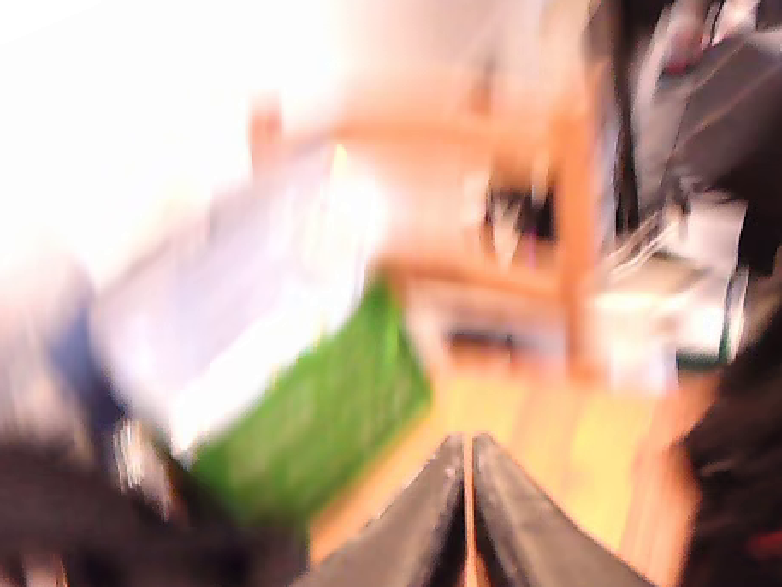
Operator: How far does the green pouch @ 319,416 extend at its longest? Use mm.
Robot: 169 mm.
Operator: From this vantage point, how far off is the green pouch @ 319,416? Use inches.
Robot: 19.5 in.
